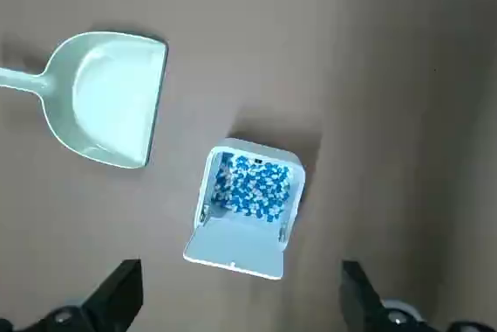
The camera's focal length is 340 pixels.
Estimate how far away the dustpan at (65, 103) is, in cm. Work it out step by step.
Real span ≈ 19.2 cm
Opposite edges: (59, 141), (78, 34)
Span in pixels = √((78 - 59)² + (141 - 34)²) = 109 px
Distance = focal length · real span / span in pixels = 340 · 19.2 / 109 = 59.9 cm
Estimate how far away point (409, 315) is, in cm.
9.6
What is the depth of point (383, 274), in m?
0.666
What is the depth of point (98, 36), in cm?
57.8
